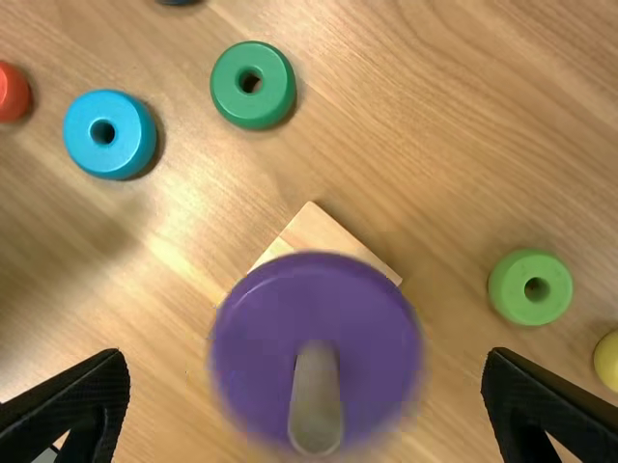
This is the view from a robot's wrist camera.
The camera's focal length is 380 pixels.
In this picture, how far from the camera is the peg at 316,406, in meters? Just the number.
0.100
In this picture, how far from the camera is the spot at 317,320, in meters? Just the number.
0.136
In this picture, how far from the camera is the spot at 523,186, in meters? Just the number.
0.265
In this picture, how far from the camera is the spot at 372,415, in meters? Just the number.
0.140
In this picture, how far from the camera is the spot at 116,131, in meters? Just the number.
0.255
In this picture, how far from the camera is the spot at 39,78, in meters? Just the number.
0.275
